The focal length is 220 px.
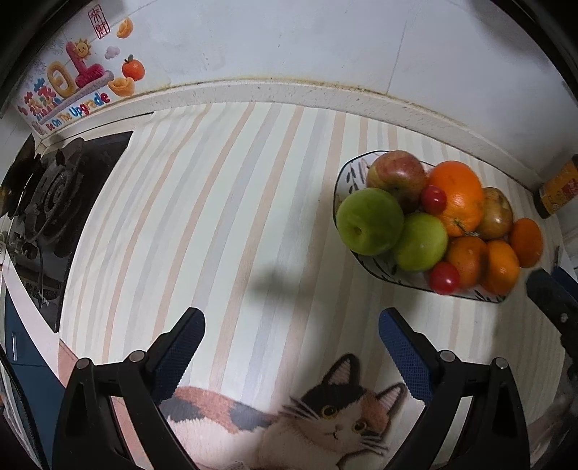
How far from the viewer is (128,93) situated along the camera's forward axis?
0.929ft

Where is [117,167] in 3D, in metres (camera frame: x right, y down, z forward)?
(-0.295, -0.134, 0.278)

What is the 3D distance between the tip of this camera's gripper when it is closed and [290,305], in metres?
0.07

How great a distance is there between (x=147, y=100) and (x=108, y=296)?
1.193 feet

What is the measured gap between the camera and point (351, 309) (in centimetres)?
19.7

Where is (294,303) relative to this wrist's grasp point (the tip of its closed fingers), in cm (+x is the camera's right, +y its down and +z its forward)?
(0.5, 1.9, 7.1)

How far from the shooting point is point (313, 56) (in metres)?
0.21

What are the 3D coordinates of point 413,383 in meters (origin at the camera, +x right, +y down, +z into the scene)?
(0.050, 0.056, 0.067)

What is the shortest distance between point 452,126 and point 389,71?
129 mm

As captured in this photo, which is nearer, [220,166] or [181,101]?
[220,166]

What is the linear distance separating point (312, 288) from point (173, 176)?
228mm

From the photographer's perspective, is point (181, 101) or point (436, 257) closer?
point (436, 257)

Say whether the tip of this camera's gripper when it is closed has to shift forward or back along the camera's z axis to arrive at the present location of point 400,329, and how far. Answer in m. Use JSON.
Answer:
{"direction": "back", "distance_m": 0.045}

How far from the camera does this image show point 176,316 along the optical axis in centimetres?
20.0

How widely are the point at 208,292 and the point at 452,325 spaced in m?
0.26

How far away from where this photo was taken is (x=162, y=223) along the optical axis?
236 millimetres

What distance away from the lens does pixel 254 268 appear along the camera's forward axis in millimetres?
214

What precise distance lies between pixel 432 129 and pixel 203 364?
0.43 m

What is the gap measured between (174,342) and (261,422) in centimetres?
15.7

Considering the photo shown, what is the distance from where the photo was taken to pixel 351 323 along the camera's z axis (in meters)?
0.19

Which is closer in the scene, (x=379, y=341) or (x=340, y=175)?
(x=379, y=341)

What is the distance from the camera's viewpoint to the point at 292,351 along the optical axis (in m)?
0.19

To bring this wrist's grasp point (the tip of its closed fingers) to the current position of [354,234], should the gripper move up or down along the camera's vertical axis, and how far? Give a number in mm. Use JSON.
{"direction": "up", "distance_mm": 43}

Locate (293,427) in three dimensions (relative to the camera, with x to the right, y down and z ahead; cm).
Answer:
(0.4, 17.4, 16.0)

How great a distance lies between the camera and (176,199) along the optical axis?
24.6 centimetres

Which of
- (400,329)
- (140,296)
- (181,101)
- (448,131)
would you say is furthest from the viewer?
(181,101)

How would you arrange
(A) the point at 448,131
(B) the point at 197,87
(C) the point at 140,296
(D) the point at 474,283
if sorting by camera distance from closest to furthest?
(D) the point at 474,283 < (C) the point at 140,296 < (A) the point at 448,131 < (B) the point at 197,87
